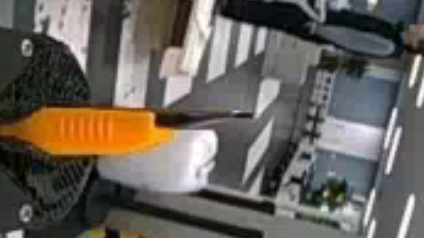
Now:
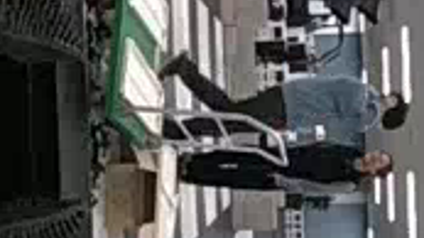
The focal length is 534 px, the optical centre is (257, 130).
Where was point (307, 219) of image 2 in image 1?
[337, 84]
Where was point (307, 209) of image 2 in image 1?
[340, 75]
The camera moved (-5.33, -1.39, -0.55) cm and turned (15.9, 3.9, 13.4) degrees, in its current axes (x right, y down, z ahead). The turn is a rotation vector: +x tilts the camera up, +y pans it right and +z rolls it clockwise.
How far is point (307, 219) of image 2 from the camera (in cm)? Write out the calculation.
Match in image 1: (337, 84)
Lens distortion: small
Without the rotation = (337, 84) rotated by (-15.9, -3.9, -13.4) degrees = (305, 219)
Shift in x = 305 − 307 = -2 px, too small to triangulate
Depth ≈ 1179.1 cm
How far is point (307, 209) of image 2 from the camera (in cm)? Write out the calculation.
Match in image 1: (340, 75)
Lens distortion: small
Without the rotation = (340, 75) rotated by (-15.9, -3.9, -13.4) degrees = (306, 209)
Shift in x = 306 − 307 = -1 px, too small to triangulate
Depth ≈ 1182.8 cm
